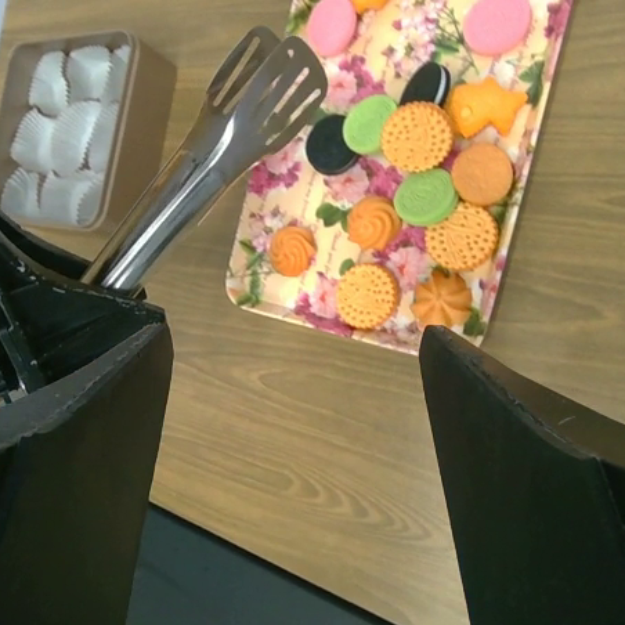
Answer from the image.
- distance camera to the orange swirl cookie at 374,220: 394 millimeters.
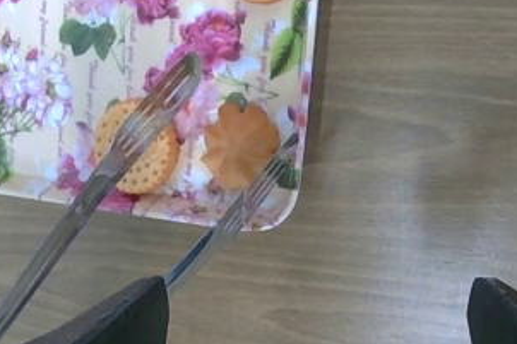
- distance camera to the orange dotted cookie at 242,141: 321 millimeters.
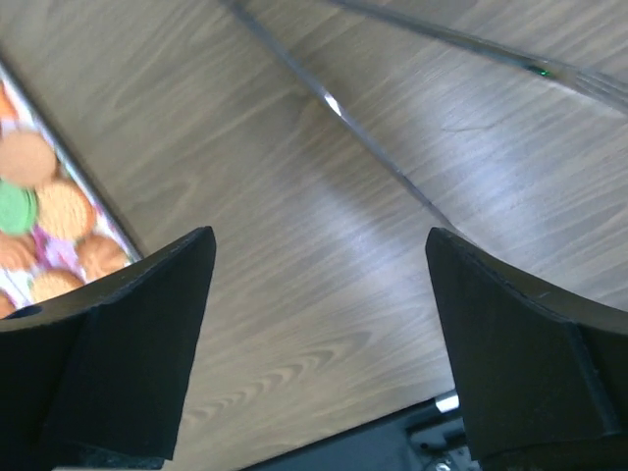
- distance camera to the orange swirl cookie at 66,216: 290 millimeters.
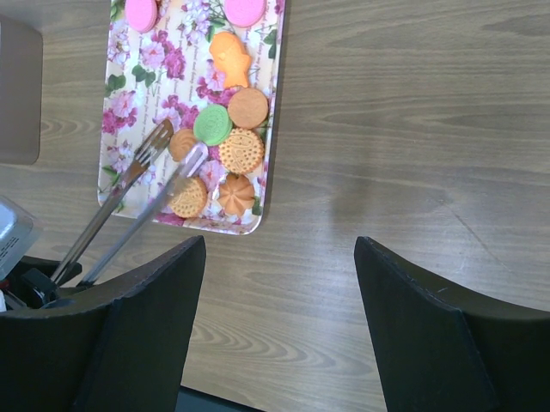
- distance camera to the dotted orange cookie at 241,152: 343 millimeters.
